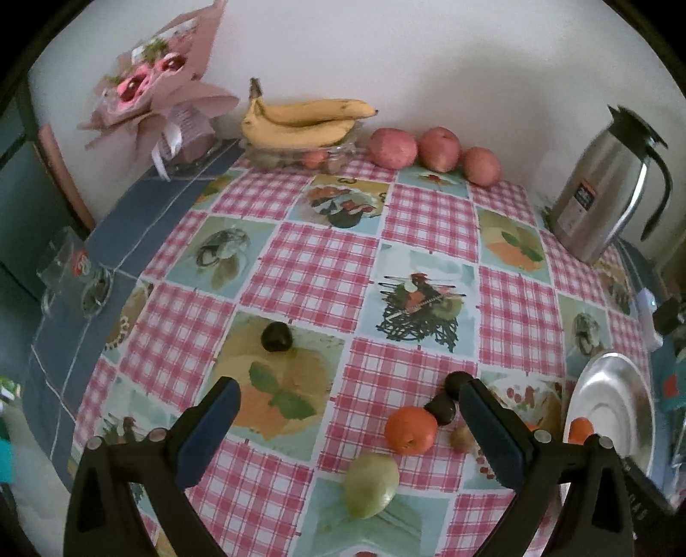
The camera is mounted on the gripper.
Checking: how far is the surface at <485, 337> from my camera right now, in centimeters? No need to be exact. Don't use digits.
twenty-four centimetres
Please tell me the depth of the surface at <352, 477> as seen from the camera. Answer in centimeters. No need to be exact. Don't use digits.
fifteen centimetres
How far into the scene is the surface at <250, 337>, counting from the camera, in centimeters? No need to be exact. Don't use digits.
twenty-four centimetres
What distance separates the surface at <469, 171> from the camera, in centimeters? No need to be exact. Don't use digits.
thirty-six centimetres
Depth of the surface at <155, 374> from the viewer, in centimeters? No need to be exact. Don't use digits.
twenty-one centimetres
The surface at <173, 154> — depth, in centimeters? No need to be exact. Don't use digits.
thirty-one centimetres
